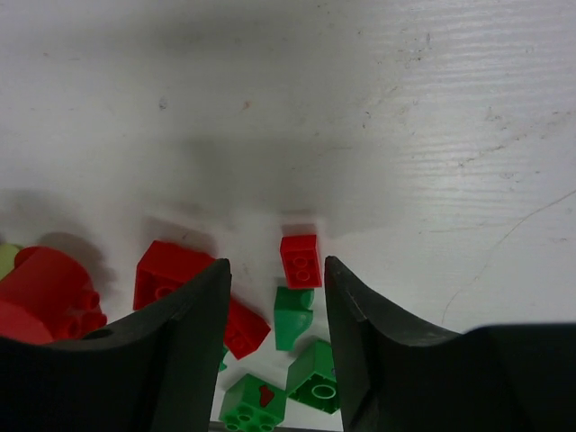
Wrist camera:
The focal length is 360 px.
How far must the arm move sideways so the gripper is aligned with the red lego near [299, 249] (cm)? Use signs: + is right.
+1
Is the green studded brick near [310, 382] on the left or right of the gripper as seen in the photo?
right
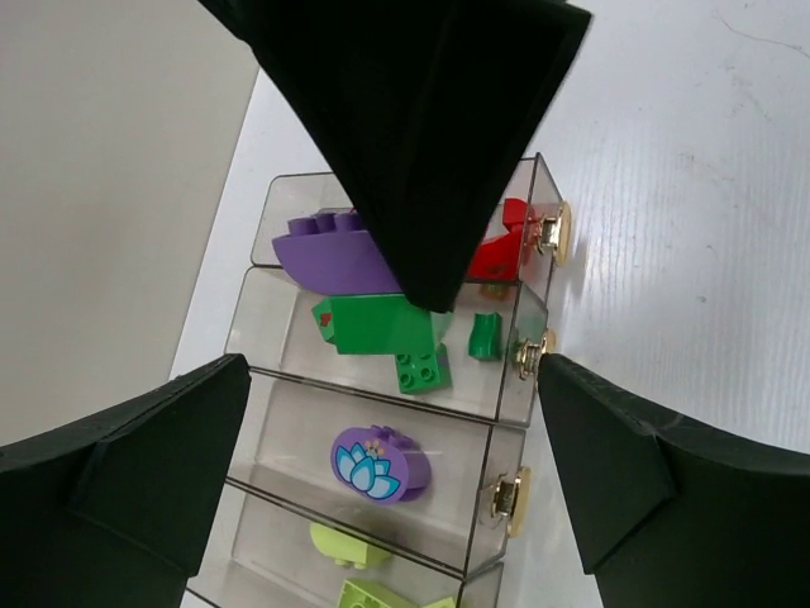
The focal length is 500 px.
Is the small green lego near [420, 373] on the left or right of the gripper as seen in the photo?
right
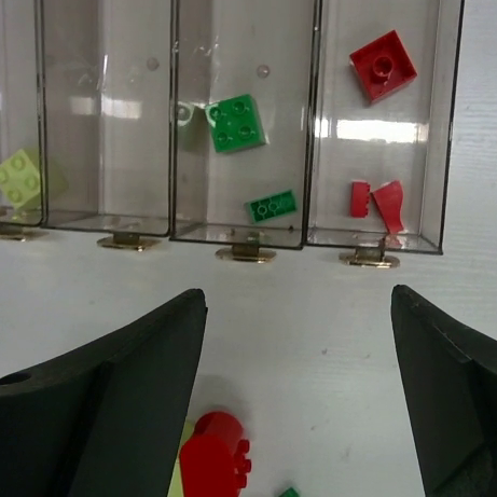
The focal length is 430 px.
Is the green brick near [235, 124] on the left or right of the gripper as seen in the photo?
left
